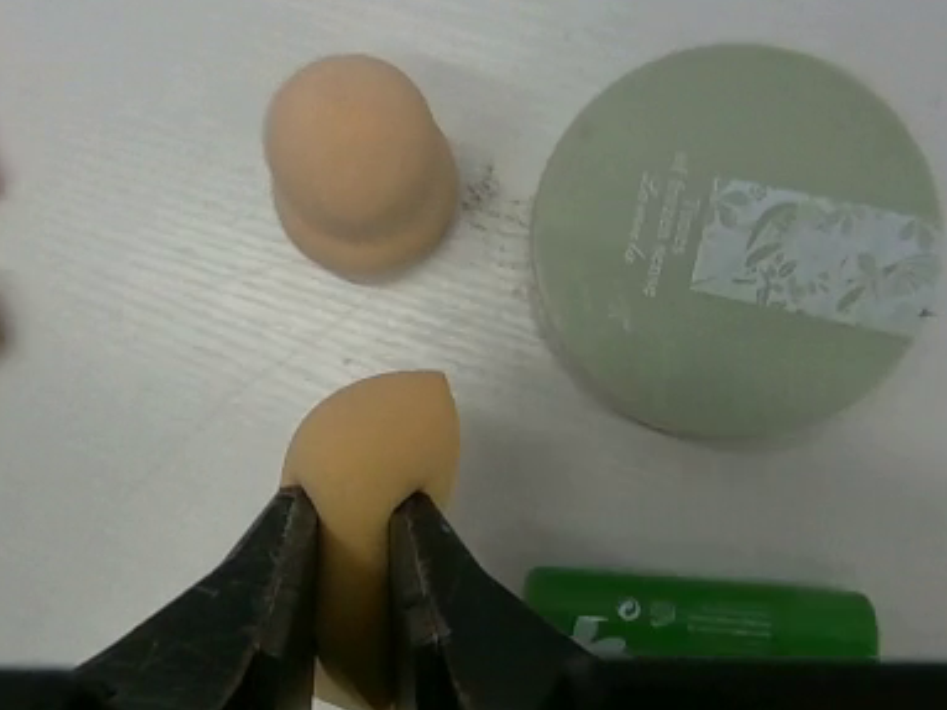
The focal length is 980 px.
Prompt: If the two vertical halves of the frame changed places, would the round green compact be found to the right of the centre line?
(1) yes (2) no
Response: (2) no

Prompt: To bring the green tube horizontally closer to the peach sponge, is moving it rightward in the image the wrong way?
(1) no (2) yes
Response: (2) yes

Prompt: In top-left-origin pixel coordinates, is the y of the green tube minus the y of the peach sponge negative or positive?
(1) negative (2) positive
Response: (2) positive

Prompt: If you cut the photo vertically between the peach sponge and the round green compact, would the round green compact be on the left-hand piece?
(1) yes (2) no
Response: (2) no

